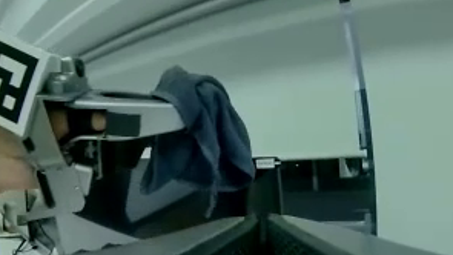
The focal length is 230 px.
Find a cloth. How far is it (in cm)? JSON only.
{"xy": [209, 157], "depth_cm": 21.7}
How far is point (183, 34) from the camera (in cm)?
92.6
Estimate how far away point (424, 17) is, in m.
0.583
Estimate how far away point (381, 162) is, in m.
0.592
